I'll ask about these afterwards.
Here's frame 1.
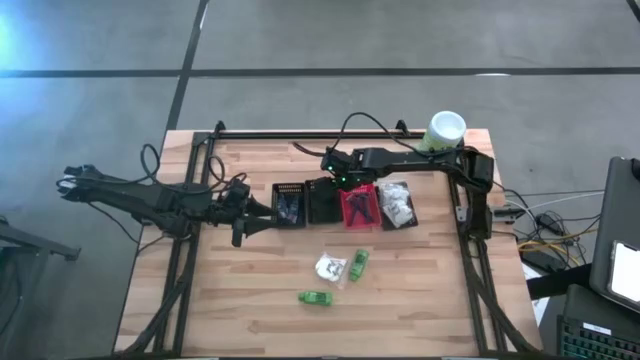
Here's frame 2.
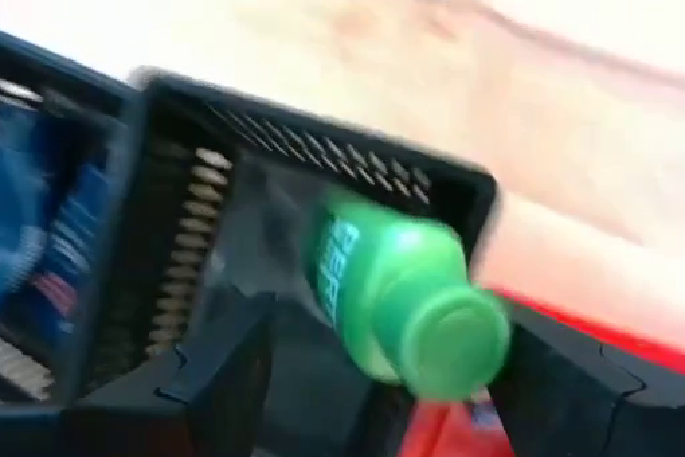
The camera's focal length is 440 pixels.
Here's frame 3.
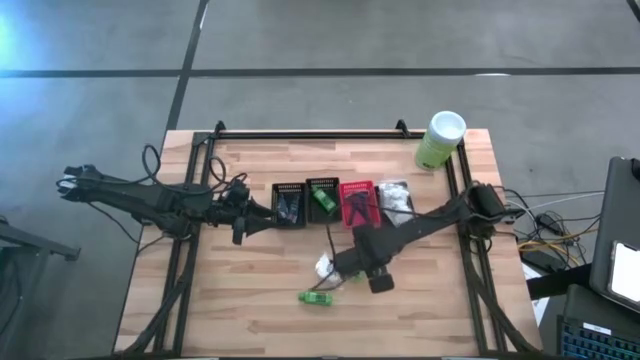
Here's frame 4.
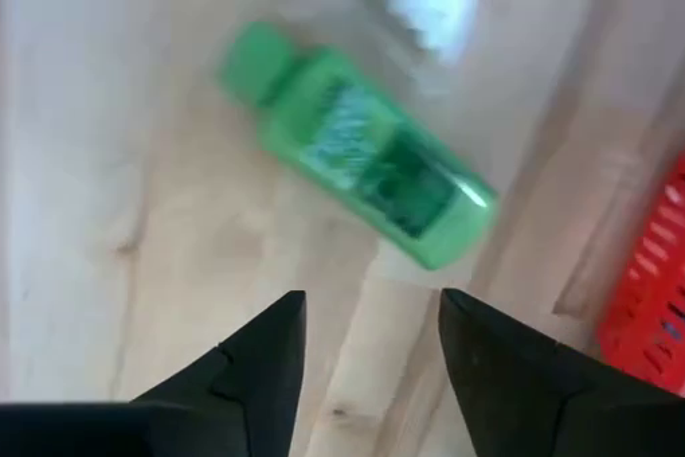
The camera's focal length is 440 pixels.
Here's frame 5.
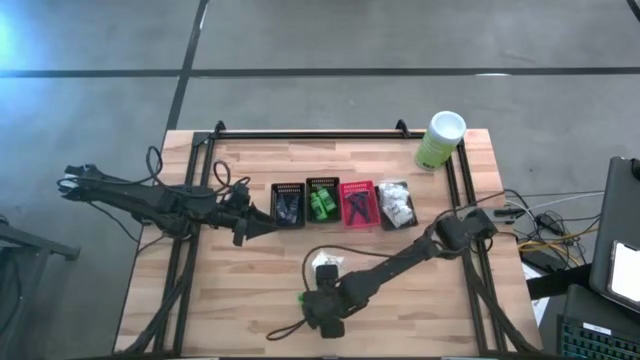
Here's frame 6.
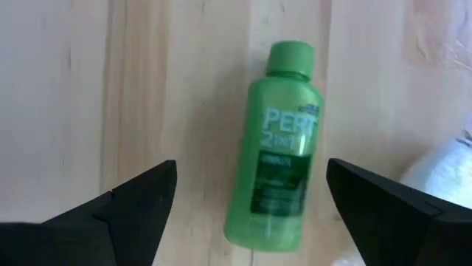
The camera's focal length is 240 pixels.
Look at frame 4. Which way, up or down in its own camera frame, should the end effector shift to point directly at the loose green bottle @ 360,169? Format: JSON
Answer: {"result": "up"}
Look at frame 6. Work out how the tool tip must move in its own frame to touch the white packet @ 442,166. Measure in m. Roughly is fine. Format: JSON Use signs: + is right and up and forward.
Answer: {"right_m": 0.08, "up_m": 0.00, "forward_m": 0.00}
